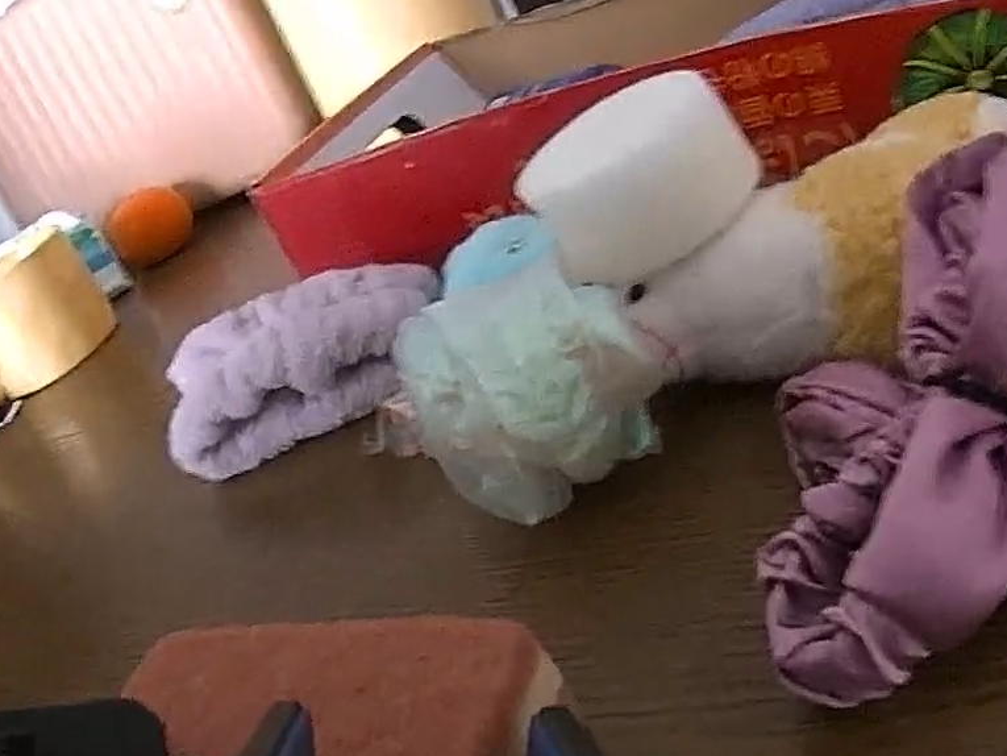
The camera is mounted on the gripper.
How long is the lilac knitted pouch @ (287, 364) please? (in m)
Around 0.105 metres
At what distance from the camera does the cardboard box appear? (in m)
Around 0.362 metres
what's the real distance the cardboard box @ (419, 162) to the lilac knitted pouch @ (287, 364)
(in m)
Around 0.100 metres
